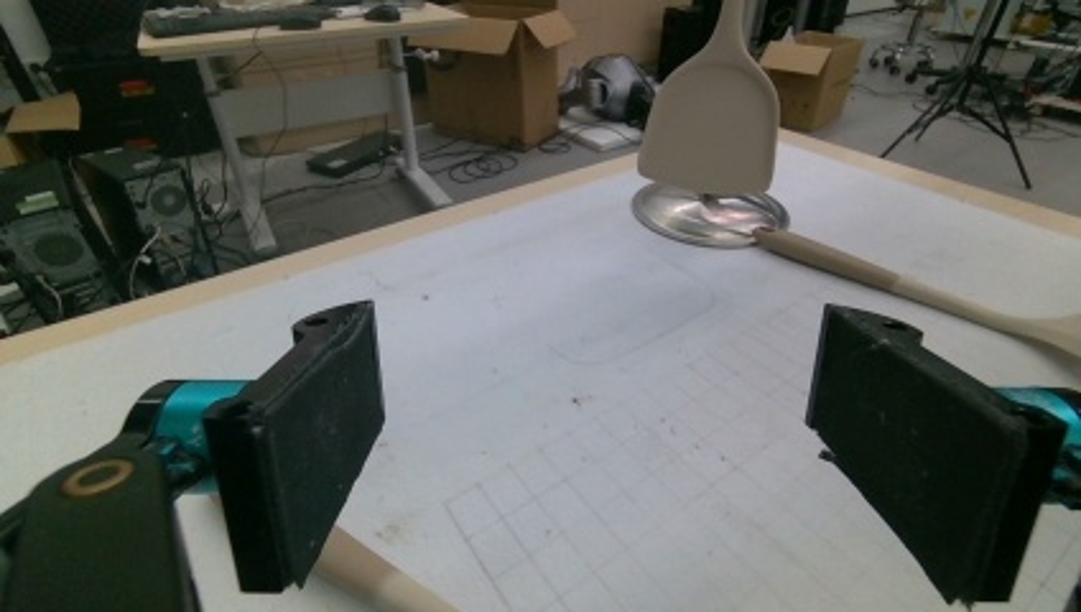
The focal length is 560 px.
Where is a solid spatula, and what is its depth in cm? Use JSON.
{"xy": [707, 154], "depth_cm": 43.7}
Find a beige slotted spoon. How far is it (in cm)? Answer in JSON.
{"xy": [883, 276], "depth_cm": 42.2}
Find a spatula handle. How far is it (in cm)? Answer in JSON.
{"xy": [781, 243], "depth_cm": 46.4}
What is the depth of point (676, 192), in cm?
55.8
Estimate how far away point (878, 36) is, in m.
3.69
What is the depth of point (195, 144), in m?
2.31
